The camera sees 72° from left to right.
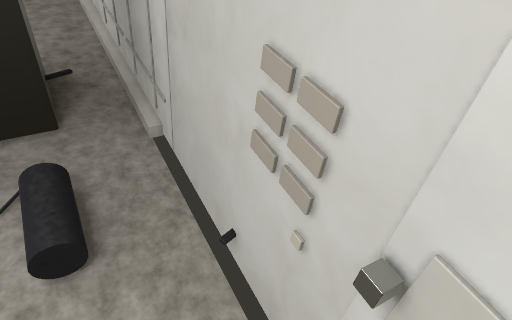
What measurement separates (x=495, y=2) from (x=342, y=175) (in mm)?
562

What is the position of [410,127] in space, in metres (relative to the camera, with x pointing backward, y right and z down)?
(-0.779, 0.342, -0.072)

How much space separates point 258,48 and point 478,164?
83.3 centimetres

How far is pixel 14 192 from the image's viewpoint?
2.30 meters

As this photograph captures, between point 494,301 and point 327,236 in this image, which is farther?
point 327,236

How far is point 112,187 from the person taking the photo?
2425 millimetres

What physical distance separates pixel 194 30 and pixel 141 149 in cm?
128.8

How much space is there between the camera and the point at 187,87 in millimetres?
2072

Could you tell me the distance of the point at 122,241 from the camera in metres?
2.12

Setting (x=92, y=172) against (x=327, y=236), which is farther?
(x=92, y=172)

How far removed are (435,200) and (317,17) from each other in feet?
1.82

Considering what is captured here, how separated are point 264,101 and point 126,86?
2349 millimetres

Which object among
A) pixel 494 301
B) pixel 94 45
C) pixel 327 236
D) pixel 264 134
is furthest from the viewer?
pixel 94 45

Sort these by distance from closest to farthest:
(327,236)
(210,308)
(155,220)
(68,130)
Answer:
(327,236), (210,308), (155,220), (68,130)

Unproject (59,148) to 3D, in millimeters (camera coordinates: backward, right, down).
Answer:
(-2653, -1481, -87)

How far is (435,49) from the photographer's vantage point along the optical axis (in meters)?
0.68

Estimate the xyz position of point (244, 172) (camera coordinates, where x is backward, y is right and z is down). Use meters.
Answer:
(-1.651, -0.054, 0.059)

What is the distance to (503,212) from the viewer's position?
2.092 feet

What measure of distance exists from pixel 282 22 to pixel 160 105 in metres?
1.83

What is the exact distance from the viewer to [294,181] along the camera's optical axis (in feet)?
4.05

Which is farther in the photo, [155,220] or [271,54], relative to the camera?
[155,220]

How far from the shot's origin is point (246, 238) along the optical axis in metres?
1.85

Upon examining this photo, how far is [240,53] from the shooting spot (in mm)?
1387
